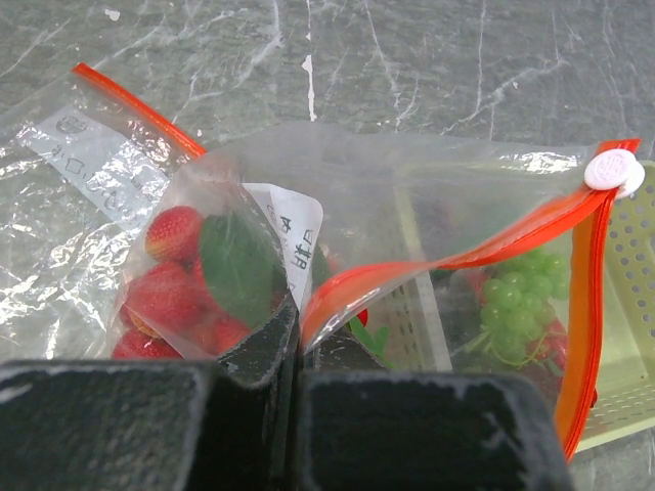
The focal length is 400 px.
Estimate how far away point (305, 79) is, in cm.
38.9
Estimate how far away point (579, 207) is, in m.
0.14
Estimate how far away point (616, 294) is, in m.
0.42
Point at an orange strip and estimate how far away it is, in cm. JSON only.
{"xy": [94, 77], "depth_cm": 32.0}
